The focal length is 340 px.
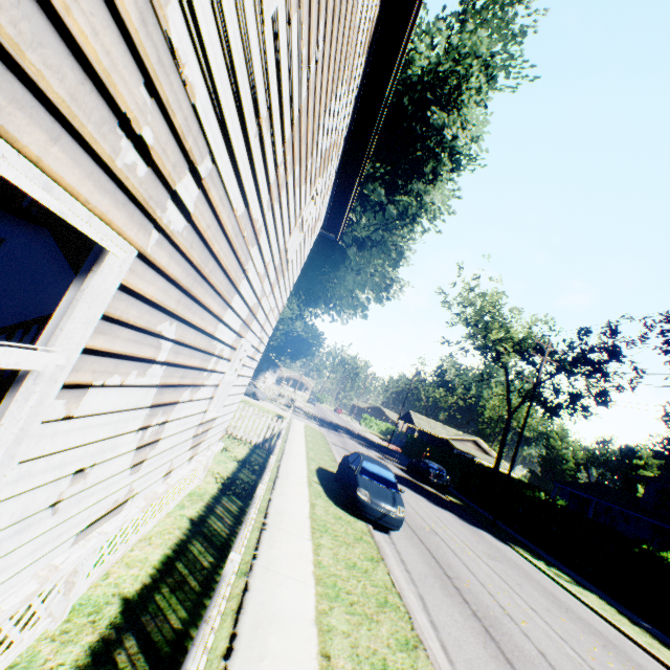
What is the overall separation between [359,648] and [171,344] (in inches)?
199

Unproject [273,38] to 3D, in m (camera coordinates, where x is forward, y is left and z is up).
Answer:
(2.68, 0.49, 2.37)

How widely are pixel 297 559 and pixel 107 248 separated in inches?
266

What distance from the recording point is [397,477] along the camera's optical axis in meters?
22.9

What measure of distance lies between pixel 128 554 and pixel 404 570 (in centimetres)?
656

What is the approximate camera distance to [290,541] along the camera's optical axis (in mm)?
7129

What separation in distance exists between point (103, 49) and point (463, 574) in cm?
1274

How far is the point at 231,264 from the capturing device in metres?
3.92

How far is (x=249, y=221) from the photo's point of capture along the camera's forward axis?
12.8 feet

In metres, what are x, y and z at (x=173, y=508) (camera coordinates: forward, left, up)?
(6.67, 3.22, -3.45)

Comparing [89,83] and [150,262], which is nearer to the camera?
[89,83]

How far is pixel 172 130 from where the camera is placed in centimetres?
199

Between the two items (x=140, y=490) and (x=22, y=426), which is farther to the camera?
(x=140, y=490)

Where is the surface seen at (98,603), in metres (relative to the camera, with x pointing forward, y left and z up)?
(3.89, 2.74, -3.12)

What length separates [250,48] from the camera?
243 centimetres

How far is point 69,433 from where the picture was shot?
7.43 ft

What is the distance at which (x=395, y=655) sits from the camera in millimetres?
4973

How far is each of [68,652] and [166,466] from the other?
198 cm

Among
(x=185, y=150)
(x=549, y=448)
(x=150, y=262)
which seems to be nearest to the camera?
(x=185, y=150)

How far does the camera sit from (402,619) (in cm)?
601

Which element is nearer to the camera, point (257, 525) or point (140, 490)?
point (140, 490)

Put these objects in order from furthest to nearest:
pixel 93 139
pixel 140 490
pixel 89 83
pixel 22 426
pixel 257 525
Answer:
pixel 257 525 → pixel 140 490 → pixel 22 426 → pixel 93 139 → pixel 89 83

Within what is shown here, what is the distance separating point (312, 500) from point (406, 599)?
4155 millimetres
